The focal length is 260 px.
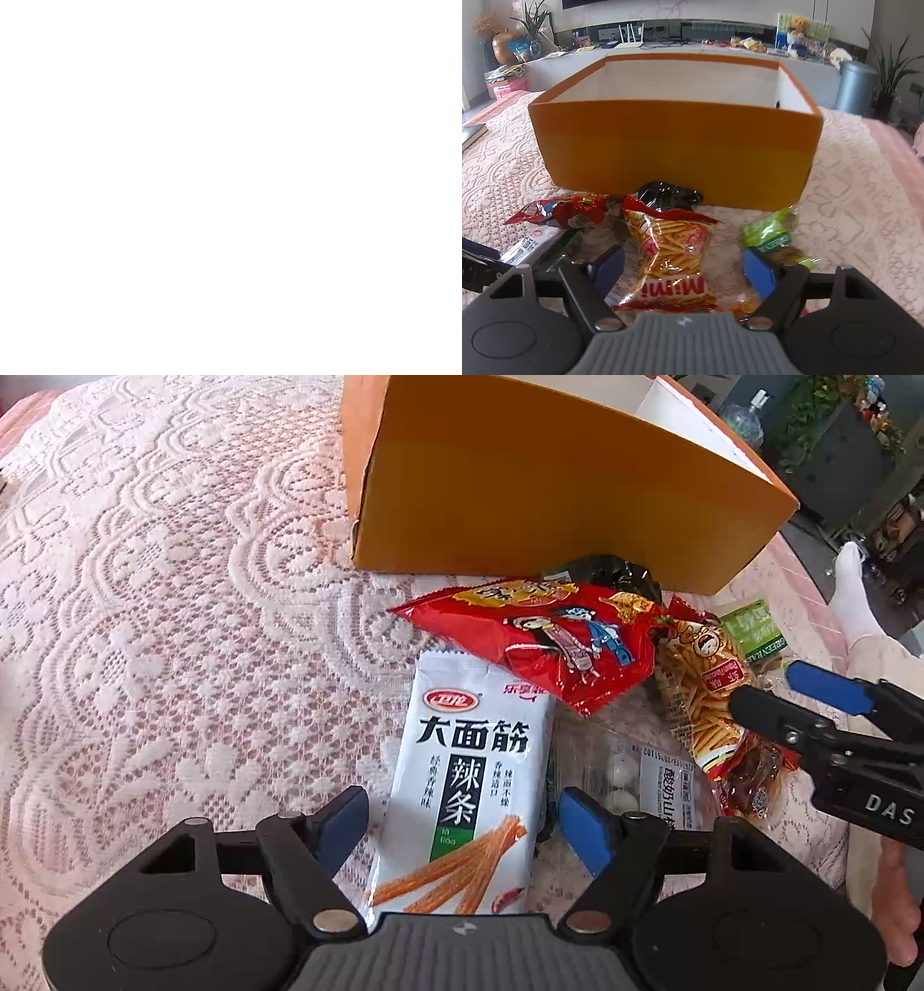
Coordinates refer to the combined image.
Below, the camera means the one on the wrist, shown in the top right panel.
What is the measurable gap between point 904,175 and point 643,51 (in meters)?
1.627

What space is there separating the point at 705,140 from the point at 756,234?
0.093 m

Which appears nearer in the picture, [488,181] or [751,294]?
[751,294]

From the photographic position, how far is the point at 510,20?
156.2 cm

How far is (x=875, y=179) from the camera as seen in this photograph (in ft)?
1.086

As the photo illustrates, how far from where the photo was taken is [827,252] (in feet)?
0.778

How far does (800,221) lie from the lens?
270 millimetres

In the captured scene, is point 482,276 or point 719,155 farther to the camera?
point 719,155

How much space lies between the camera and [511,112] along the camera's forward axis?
51.1cm

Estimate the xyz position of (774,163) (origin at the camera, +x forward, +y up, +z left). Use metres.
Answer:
(0.233, 0.022, -0.077)

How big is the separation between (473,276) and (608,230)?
0.488 ft

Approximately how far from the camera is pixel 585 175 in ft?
0.899

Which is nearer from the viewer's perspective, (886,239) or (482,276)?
(482,276)

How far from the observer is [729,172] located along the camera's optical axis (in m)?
0.246

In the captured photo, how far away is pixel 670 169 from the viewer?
25.3cm

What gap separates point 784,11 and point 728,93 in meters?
1.591

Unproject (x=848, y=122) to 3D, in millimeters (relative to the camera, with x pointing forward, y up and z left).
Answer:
(471, 141, -338)
